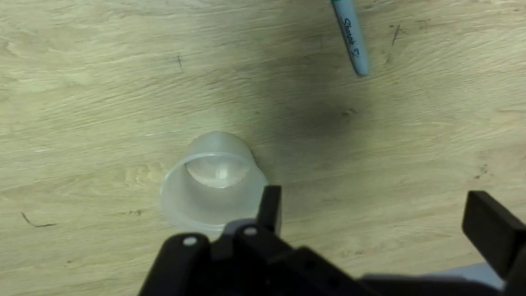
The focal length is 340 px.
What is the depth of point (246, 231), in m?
0.115
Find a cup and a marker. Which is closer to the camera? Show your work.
Cup: at (215, 183), depth: about 45.5 cm
Marker: at (352, 31), depth: about 36.7 cm
Comparison: 36.7 < 45.5
Closer: marker
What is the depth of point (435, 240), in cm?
60.3
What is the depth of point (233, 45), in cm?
36.0
